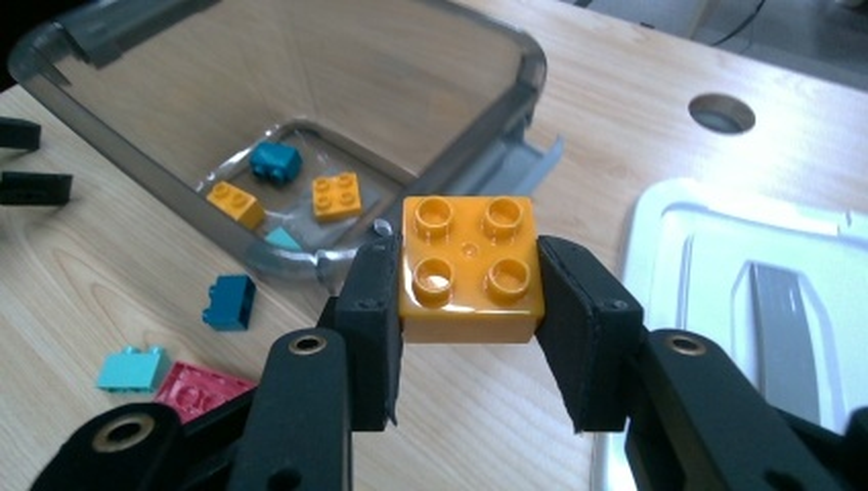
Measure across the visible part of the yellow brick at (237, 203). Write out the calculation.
Physical size: about 3.8 cm
Endpoints: (214, 186), (260, 219)
Size in the image = sqrt((260 - 214)^2 + (219 - 186)^2) = 57 px
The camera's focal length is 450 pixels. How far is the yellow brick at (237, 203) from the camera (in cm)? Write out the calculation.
Distance = focal length * physical size / size in the image = 450 * 3.8 / 57 = 30.0 cm
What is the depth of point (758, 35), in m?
1.450
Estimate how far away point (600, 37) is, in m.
0.418
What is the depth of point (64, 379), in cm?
25.8
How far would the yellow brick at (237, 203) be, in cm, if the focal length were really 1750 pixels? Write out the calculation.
Distance = focal length * physical size / size in the image = 1750 * 3.8 / 57 = 116.7 cm
